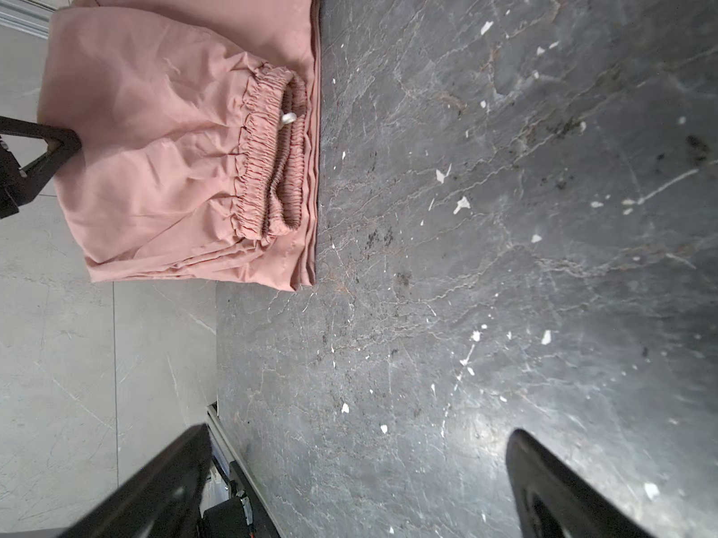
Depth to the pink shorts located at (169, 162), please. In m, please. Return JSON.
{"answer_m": 0.296}
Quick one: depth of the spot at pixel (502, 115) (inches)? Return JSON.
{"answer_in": 6.3}
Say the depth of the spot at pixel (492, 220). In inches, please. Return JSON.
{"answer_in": 6.5}
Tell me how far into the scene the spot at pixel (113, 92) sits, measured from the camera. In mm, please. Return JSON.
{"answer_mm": 291}
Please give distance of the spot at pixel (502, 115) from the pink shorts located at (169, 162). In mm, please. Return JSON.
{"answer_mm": 296}
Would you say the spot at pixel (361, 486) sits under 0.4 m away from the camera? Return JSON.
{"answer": true}
